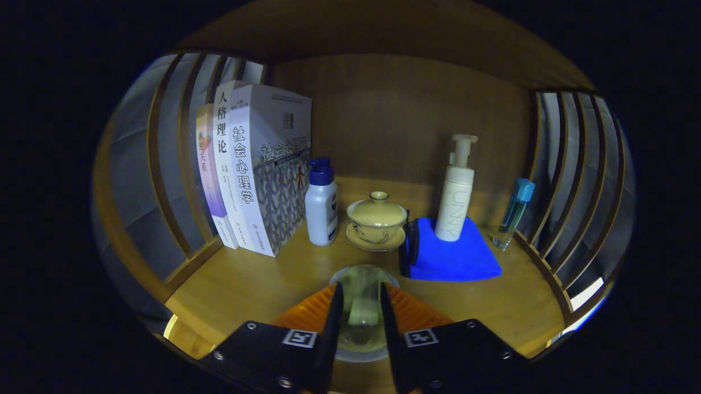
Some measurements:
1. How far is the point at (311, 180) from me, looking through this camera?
About 22.5 cm.
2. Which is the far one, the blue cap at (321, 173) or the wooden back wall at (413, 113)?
The wooden back wall.
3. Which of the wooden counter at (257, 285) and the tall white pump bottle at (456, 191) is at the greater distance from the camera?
The tall white pump bottle.
